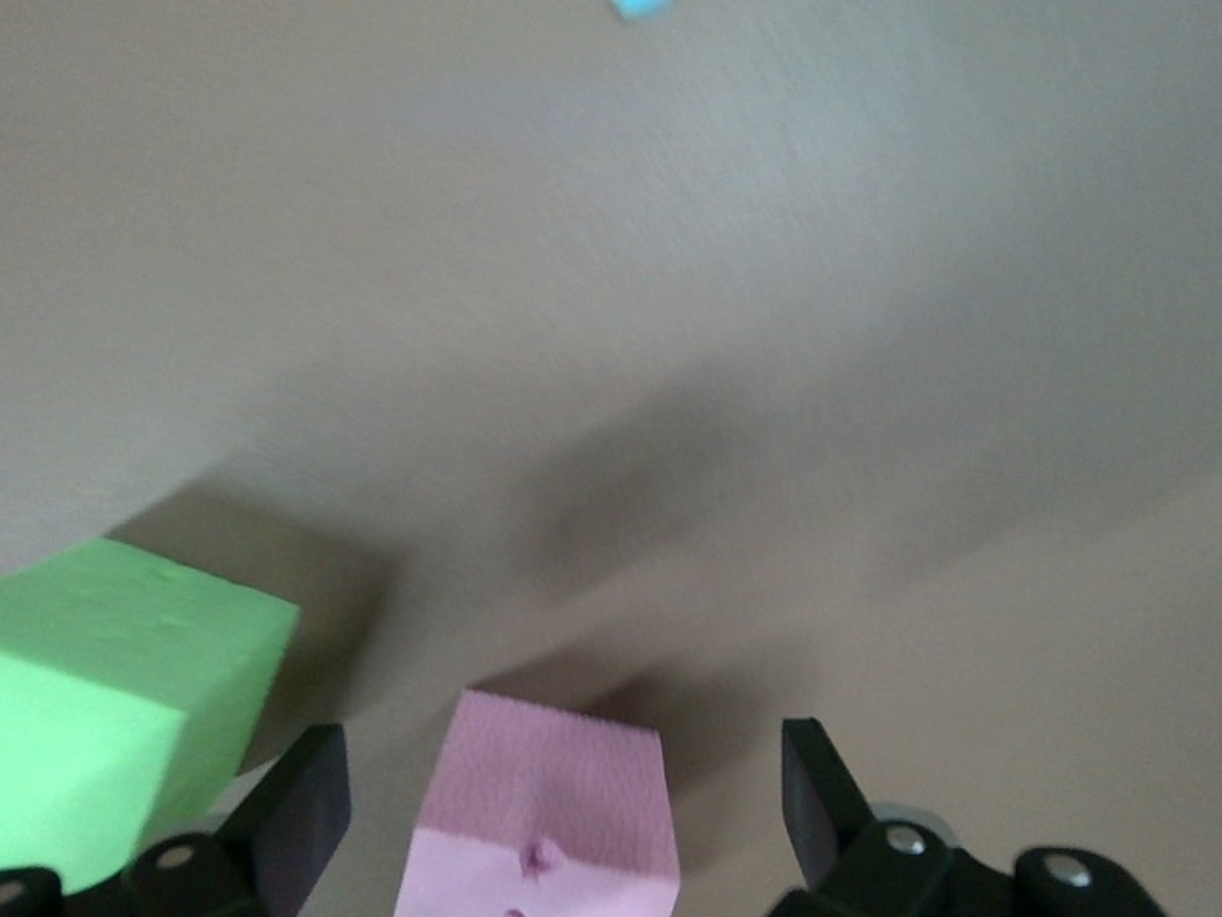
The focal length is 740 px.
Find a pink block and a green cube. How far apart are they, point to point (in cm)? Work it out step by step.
Pink block: at (545, 812), depth ≈ 17.5 cm
Green cube: at (138, 660), depth ≈ 16.4 cm
Gap across the image ≈ 9.9 cm
Depth gap = 17.5 - 16.4 = 1.1 cm
Distance = sqrt(gap across the image^2 + depth gap^2) = sqrt(9.9^2 + 1.1^2) = 10.0 cm
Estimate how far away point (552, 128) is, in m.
0.185
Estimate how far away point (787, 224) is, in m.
0.191
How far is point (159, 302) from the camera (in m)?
0.191
